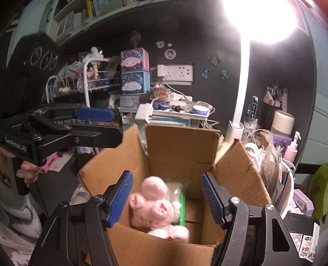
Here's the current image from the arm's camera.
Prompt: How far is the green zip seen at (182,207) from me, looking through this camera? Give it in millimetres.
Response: 208 millimetres

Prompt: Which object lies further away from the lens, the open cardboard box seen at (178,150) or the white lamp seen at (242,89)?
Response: The white lamp

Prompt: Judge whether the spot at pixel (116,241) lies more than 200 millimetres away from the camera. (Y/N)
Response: N

